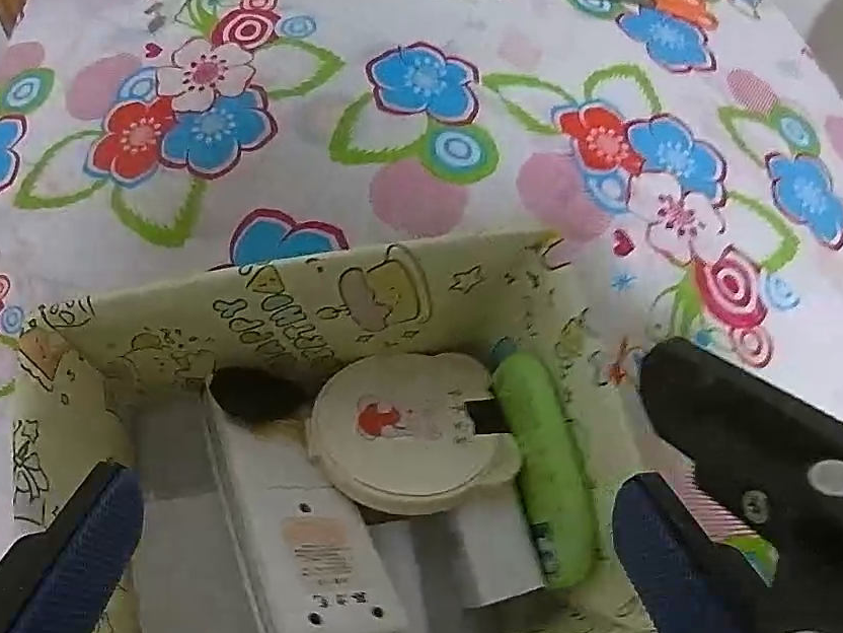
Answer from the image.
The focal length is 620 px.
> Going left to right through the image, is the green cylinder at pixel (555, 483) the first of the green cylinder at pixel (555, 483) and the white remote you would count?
no
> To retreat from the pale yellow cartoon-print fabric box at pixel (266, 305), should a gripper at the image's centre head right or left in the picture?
right
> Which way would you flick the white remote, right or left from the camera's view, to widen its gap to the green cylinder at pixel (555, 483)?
left
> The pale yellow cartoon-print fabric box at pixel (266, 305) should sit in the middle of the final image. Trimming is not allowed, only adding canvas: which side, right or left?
left
